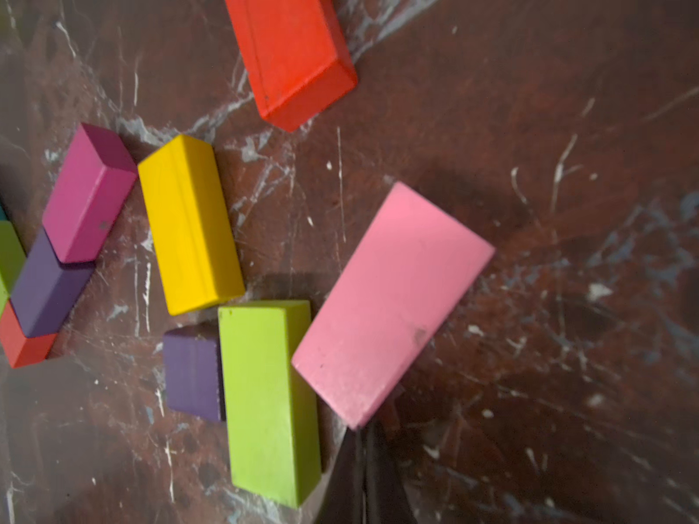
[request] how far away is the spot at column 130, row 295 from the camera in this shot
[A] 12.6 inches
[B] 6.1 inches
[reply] [B]
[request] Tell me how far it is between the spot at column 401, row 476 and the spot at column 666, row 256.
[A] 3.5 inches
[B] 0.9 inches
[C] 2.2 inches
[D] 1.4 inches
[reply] [A]
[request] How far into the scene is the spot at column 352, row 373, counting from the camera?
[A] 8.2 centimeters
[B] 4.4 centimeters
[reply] [A]
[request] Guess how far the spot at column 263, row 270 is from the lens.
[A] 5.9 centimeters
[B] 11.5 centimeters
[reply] [B]
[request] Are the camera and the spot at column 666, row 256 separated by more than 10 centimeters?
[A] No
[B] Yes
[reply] [A]
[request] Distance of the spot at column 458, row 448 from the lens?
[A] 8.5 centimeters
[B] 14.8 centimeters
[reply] [A]
